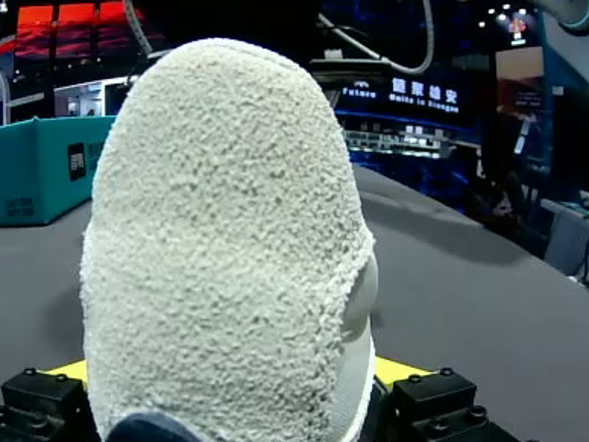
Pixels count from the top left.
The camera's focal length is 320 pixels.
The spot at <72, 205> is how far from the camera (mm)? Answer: The spot at <72, 205> sits about 392 mm away.
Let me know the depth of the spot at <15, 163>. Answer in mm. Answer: I'd estimate 290 mm.
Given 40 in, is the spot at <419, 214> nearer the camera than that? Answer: yes
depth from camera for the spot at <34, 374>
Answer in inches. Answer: The depth is 2.2 in.
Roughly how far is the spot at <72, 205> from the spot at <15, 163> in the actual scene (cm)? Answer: Around 11.8 cm, point to point.
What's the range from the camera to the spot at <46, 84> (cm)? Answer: Roughly 345.0 cm from the viewpoint.
